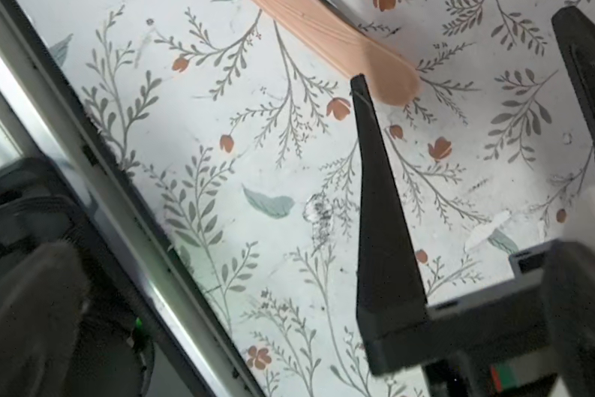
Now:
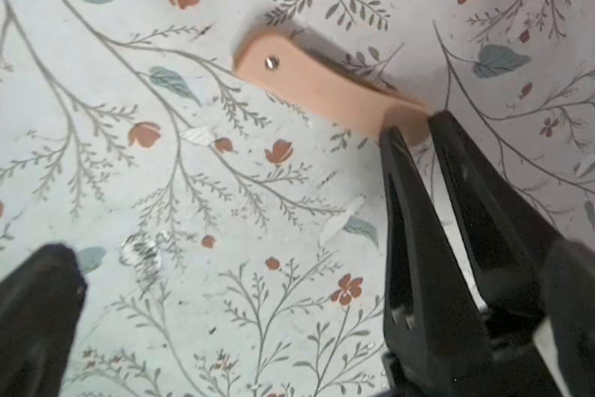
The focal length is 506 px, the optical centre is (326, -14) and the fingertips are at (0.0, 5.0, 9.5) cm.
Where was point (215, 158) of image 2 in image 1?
[388, 142]
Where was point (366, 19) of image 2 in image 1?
[525, 43]
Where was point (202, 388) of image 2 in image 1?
[346, 365]
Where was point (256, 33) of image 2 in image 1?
[433, 40]
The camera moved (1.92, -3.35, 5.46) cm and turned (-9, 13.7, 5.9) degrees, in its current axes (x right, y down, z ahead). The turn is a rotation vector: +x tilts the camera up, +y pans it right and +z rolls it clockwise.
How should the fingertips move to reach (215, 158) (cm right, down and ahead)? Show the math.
Match in image 1: (388, 142)
Lens distortion: small
Without the rotation = (388, 142) rotated by (9, -13.7, -5.9) degrees = (278, 57)
Parallax in y = 57 - 158 = -101 px
Pixels from centre = 57 - (-14) = 71 px
Depth = (focal length * move down - pixels from centre * move ahead) / parallax = (506 * (-3.35) - 71 * 5.46) / (-101) = (-1695.1 - 387.66) / (-101) = -2082.76 / (-101) = 20.6 cm
Right of the camera ~ -4.5 cm
Down from the camera ~ 6.6 cm
From the fingertips = (right, down, depth) - fingertips = (-4.5, 6.6, 20.6) - (0.0, 5.0, 9.5) = (-4.5, 1.6, 11.1) cm
Would the fingertips close on that exact spot? no
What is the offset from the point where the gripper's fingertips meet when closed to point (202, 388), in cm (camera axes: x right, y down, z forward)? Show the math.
Match in image 1: (346, 365)
Lens distortion: small
Without the rotation = (346, 365) rotated by (9, -13.7, -5.9) degrees = (260, 258)
Parallax in y = 258 - 388 = -130 px
Pixels from centre = 258 - (-14) = 272 px
Depth = (focal length * move down - pixels from centre * move ahead) / parallax = (506 * (-3.35) - 272 * 5.46) / (-130) = (-1695.1 - 1485.12) / (-130) = -3180.22 / (-130) = 24.5 cm
Right of the camera ~ -5.9 cm
Down from the camera ~ 18.3 cm
From the fingertips = (right, down, depth) - fingertips = (-5.9, 18.3, 24.5) - (0.0, 5.0, 9.5) = (-5.9, 13.3, 15.0) cm
Would the fingertips close on that exact spot? no
